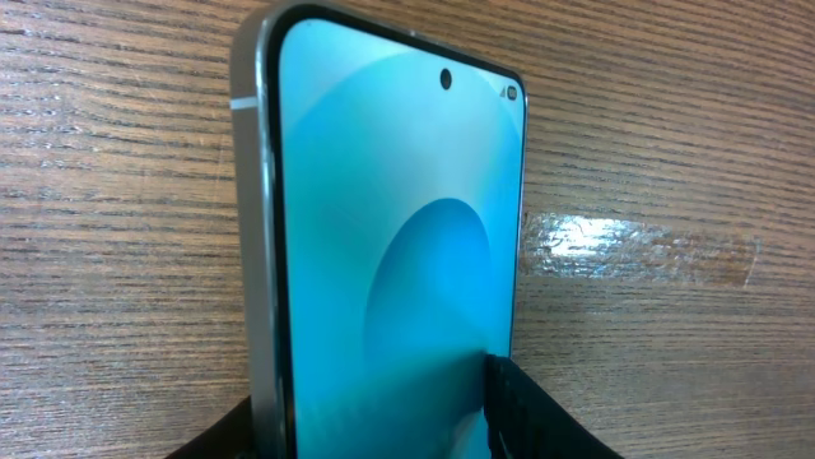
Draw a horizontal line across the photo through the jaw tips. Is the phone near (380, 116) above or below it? Above.
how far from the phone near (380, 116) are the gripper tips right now 0.059m.
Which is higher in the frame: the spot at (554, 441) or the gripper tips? The gripper tips.
